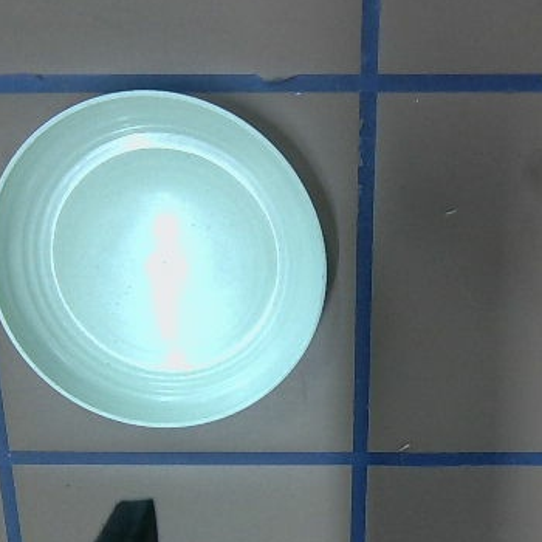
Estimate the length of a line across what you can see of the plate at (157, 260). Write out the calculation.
Real span: about 19.9 cm
Opposite edges: (155, 92), (155, 426)
Apparent span = 426 - 92 = 334 px
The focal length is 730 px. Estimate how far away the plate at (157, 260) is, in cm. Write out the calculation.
Depth = focal length * real span / apparent span = 730 * 19.9 / 334 = 43.5 cm
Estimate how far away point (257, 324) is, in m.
0.447
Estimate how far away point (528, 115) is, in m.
0.415
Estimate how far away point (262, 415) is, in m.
0.475
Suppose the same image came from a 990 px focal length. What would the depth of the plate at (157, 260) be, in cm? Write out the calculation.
Depth = focal length * real span / apparent span = 990 * 19.9 / 334 = 59.0 cm
